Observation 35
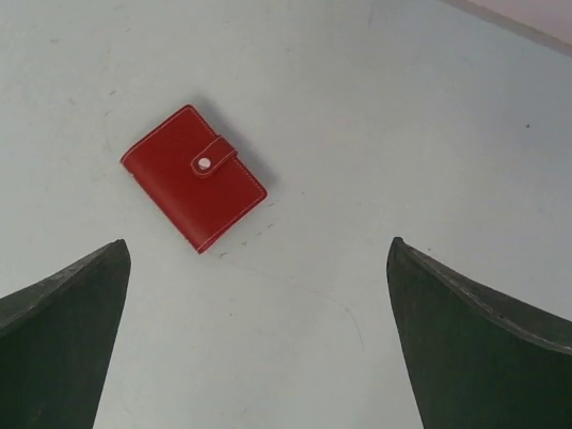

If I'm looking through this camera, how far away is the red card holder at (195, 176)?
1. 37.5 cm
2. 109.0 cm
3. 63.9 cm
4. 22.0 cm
1.
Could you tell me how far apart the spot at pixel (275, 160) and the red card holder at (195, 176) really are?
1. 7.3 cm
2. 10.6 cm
1.
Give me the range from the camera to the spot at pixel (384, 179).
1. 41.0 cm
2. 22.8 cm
1.
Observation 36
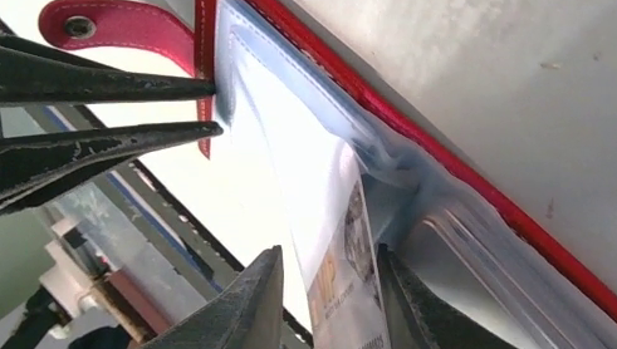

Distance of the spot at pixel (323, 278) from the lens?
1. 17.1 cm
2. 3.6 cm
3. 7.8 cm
1.
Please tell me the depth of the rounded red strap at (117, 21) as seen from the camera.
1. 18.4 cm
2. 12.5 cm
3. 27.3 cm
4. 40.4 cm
1.
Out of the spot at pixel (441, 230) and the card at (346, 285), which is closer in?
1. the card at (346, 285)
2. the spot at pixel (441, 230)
2.
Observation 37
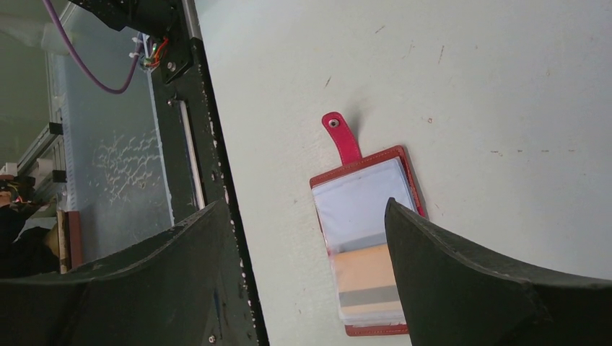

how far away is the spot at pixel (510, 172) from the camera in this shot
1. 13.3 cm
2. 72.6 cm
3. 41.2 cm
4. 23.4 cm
4.
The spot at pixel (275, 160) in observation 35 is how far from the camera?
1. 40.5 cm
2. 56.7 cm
1.
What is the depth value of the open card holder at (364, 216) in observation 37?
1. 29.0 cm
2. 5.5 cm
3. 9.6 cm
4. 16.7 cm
1.
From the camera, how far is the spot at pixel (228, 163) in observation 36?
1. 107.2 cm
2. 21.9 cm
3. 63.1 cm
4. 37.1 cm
2.
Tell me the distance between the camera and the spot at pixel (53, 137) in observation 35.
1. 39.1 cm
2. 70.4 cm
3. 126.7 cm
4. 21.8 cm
1.
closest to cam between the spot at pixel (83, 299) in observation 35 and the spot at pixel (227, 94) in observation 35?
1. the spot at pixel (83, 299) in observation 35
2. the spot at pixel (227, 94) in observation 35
1.
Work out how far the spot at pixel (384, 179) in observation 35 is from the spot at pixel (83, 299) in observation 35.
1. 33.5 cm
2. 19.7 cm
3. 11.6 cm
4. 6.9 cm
1.
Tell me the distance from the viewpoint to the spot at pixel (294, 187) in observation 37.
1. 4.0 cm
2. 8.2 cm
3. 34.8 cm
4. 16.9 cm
3.
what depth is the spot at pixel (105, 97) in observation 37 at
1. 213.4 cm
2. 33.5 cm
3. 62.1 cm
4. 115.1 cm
3.
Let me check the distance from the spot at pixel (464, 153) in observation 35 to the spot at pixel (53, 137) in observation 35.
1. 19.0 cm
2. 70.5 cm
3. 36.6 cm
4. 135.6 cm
3.
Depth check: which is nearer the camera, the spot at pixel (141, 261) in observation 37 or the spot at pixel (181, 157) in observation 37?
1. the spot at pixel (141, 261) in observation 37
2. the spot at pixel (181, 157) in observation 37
1.
